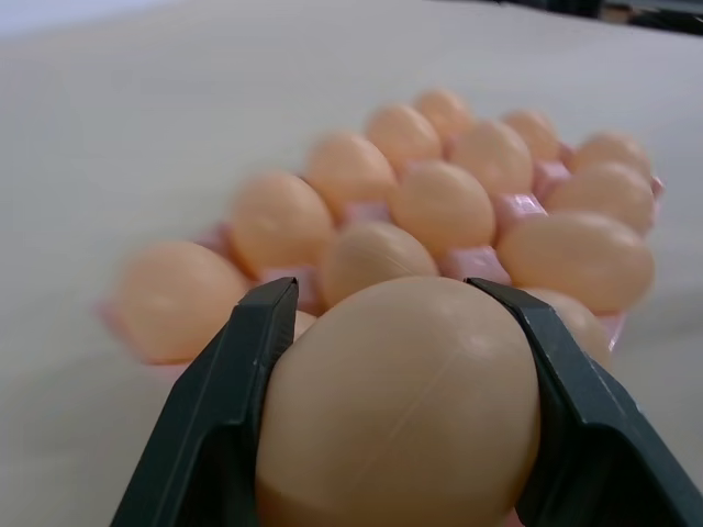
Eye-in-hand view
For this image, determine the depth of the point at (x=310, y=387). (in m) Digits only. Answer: 0.063
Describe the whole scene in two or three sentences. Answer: A dark two-jawed gripper holds a tan egg close to the camera. Behind it, more eggs sit in rows in a pink tray on a pale, plain surface. A few dark shapes show at the top right edge.
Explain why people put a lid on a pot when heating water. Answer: A lid traps heat and steam, so the water heats up faster.
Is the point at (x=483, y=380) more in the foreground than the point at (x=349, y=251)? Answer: yes
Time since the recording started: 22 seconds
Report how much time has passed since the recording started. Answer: 22 seconds
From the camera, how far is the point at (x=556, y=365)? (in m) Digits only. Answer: 0.065
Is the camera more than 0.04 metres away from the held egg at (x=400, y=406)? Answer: yes
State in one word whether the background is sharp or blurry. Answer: Blurry
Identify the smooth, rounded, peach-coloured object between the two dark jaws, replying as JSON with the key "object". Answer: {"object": "egg"}
